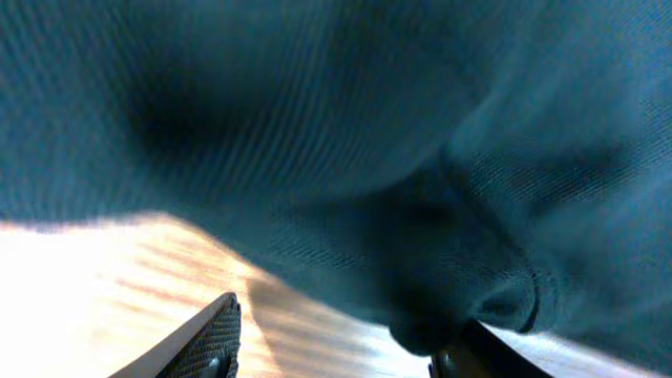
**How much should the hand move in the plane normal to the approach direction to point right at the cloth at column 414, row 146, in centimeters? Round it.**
right 2 cm; up 4 cm

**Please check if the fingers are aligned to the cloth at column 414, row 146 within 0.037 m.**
no

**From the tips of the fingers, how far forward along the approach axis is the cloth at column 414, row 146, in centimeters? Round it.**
2 cm

